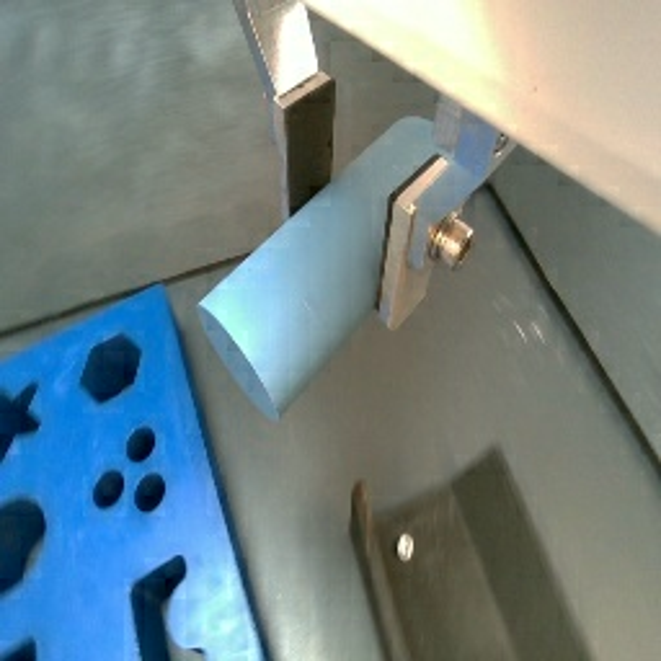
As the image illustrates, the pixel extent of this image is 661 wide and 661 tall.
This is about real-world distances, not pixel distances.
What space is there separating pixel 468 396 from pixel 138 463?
246mm

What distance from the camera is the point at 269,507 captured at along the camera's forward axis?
0.955ft

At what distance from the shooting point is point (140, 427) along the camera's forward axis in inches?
10.46

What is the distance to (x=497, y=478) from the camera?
0.263 m

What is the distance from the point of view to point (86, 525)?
24.0cm

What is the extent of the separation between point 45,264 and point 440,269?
0.356 m

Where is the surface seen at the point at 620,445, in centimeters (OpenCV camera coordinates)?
(22.7, 6.4, 30.4)

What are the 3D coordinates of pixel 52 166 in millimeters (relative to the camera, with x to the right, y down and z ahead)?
(-229, -106, 340)

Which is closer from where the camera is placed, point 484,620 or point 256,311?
point 256,311

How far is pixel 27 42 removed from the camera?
32.2 cm

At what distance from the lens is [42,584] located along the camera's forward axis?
0.743 feet

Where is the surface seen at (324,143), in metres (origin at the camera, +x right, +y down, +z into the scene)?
(0.000, -0.052, 0.149)

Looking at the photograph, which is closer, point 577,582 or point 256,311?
point 256,311

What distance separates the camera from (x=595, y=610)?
25.8 cm

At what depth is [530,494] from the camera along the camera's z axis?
11.41 inches

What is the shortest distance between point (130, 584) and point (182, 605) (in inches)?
1.26

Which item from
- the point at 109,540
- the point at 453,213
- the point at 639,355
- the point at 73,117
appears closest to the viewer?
the point at 453,213

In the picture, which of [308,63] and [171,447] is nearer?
[308,63]

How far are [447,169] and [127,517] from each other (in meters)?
0.231

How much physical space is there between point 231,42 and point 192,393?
232mm

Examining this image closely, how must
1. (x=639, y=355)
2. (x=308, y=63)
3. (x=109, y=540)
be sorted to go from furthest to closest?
(x=639, y=355)
(x=109, y=540)
(x=308, y=63)

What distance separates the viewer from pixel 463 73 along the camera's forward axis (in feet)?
0.229

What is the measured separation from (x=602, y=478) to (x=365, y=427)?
176mm
